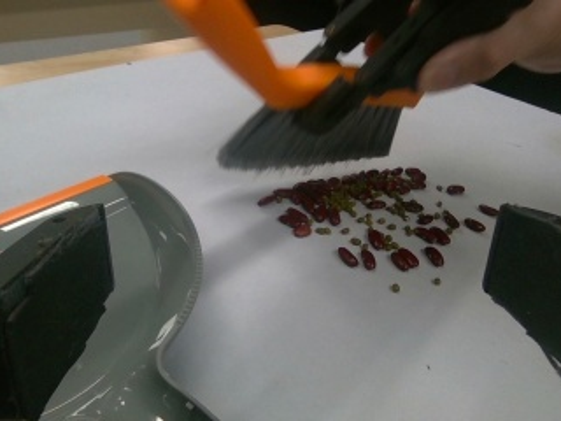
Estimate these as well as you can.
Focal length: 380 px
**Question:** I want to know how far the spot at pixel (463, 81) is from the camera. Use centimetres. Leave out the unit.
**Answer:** 19.1

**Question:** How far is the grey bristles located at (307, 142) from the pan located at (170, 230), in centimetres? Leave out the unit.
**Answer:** 10.3

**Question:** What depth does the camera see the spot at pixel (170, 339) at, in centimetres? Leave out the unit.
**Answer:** 14.4

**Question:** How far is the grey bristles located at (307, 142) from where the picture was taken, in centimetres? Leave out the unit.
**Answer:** 24.8

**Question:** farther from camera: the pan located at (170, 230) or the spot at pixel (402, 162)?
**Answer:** spot at pixel (402, 162)

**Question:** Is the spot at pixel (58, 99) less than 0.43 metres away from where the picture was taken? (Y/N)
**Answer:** Y

